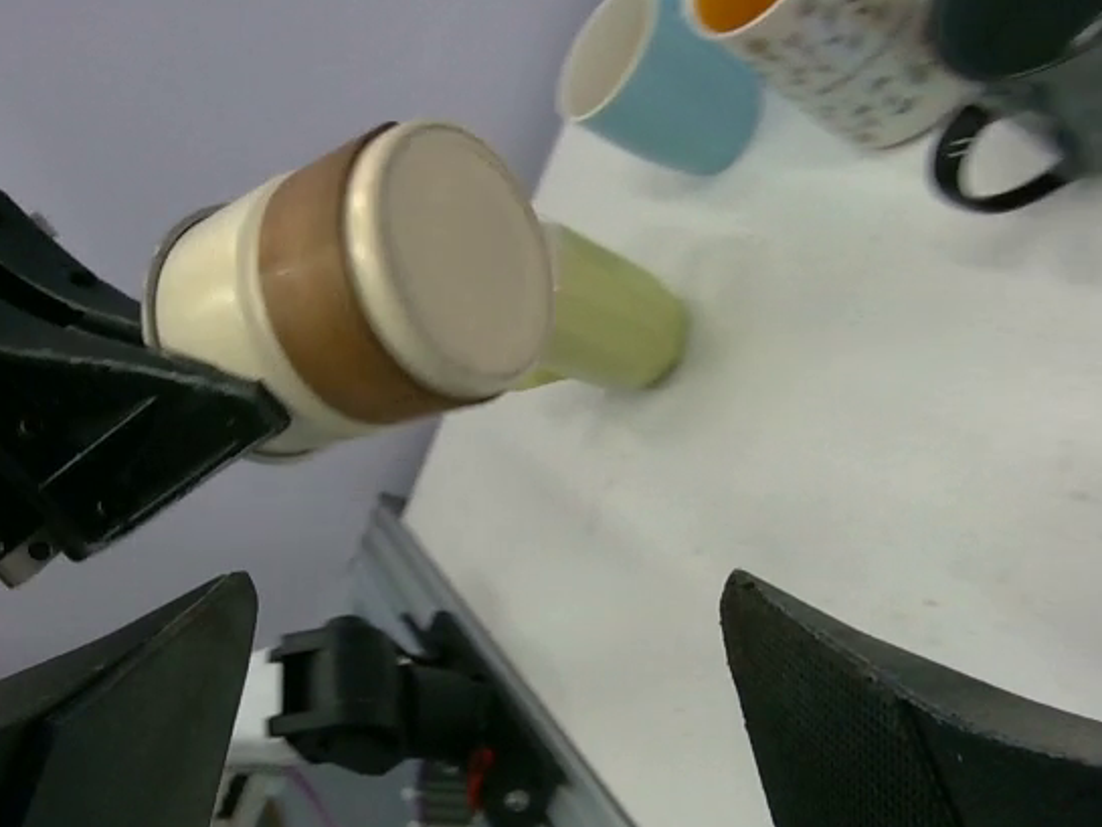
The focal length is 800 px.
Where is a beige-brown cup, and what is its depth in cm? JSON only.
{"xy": [375, 284], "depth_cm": 16.8}
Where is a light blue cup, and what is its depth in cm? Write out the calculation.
Position in the image: (662, 92)
Edges: (582, 29), (758, 116)
Size in the image = sqrt((758 - 582)^2 + (116 - 29)^2) = 196 px
True size: about 12.0 cm
Depth = focal length * true size / size in the image = 800 * 12.0 / 196 = 49.0 cm
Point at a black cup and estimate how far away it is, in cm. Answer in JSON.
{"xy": [1038, 37], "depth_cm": 31.5}
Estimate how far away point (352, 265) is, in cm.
16.9
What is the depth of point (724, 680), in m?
0.41
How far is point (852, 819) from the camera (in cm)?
9.4
